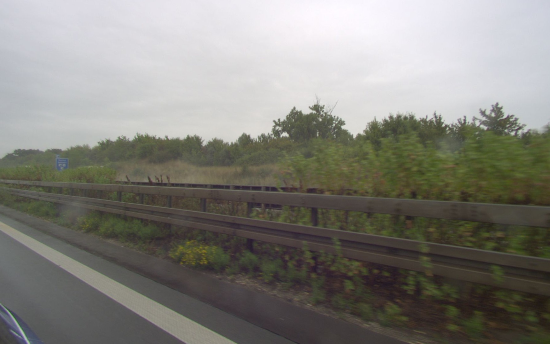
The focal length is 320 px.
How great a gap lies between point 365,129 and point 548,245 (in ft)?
119

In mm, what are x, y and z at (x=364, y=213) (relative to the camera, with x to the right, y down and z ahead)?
(1140, 508, 4072)

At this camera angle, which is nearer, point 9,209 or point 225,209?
point 225,209

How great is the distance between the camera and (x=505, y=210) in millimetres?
3035

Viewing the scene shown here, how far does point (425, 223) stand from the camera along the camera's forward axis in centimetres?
360

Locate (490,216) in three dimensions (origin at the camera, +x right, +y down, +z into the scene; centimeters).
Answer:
(209, 42, 313)

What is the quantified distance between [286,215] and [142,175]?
54.4m

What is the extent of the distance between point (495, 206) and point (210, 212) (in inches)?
303

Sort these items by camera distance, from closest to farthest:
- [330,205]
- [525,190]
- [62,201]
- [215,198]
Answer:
1. [525,190]
2. [330,205]
3. [215,198]
4. [62,201]

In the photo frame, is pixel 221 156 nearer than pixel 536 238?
No

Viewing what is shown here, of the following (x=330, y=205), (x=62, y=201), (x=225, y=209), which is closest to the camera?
(x=330, y=205)

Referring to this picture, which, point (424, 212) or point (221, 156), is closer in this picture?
point (424, 212)

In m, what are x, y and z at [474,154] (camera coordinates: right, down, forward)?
(19.64, -1.69, 31.72)

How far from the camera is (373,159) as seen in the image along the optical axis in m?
36.3

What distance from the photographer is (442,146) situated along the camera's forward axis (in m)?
33.8

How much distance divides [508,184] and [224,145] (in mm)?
67196

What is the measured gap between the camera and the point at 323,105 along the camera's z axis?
14.8 feet

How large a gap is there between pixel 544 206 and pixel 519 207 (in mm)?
201

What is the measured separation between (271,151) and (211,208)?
1818 inches

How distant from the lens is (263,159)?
5324 centimetres

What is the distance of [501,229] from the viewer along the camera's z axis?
122 inches

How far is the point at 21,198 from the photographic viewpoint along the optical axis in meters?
15.2

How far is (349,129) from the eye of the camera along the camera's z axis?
4376 mm
